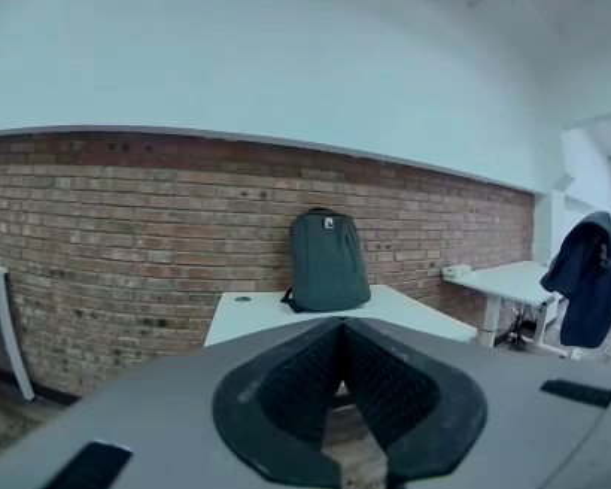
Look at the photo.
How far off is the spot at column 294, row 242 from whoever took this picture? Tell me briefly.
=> The spot at column 294, row 242 sits about 88 centimeters away.
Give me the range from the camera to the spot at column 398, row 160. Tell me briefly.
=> Somewhere near 100 centimeters.
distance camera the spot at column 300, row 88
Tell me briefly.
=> It's 81 centimeters away.
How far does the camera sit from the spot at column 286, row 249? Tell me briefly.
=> 103 centimeters from the camera.
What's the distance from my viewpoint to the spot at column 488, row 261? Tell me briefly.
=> Roughly 137 centimeters from the viewpoint.
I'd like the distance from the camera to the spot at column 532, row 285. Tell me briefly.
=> It's roughly 88 centimeters from the lens.
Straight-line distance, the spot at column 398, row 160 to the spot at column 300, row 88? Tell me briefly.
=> Approximately 59 centimeters.
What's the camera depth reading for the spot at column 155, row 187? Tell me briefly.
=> Approximately 88 centimeters.
